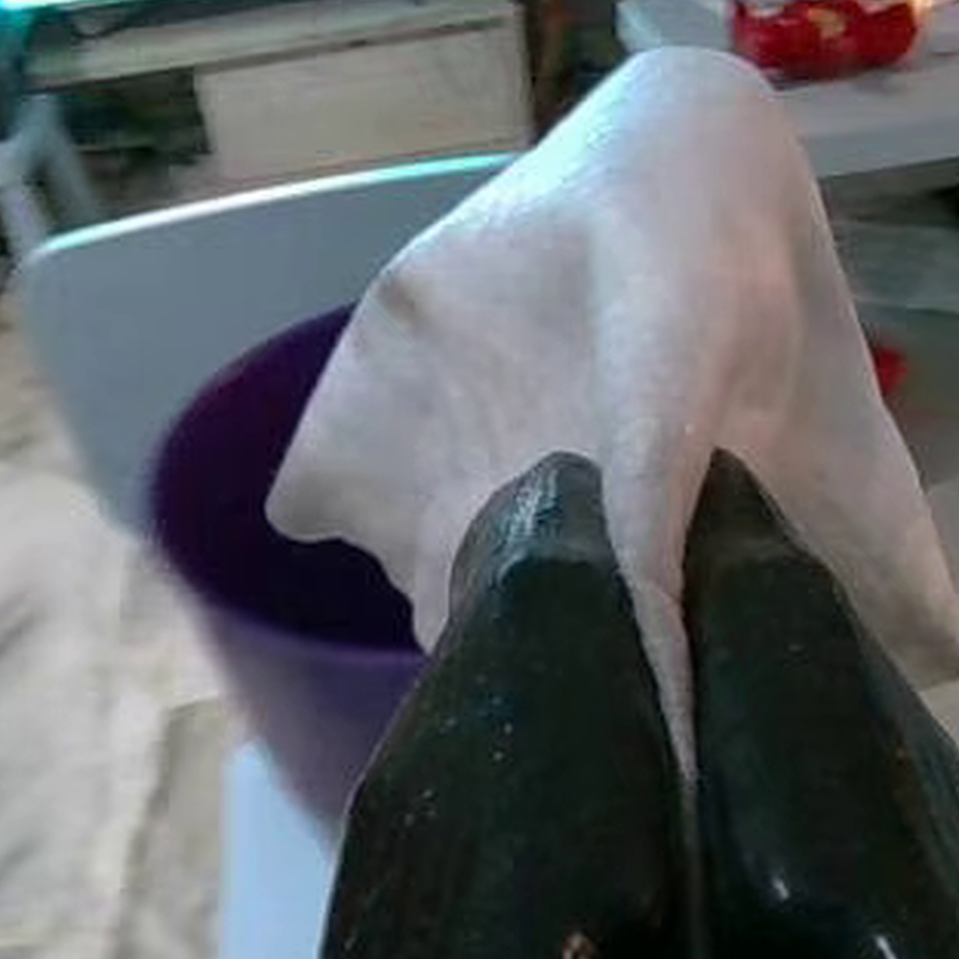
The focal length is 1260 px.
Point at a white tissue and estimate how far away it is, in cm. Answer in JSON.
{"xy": [631, 305], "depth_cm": 9.2}
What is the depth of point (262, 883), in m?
0.735
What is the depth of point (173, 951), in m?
1.004
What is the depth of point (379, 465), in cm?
13.2
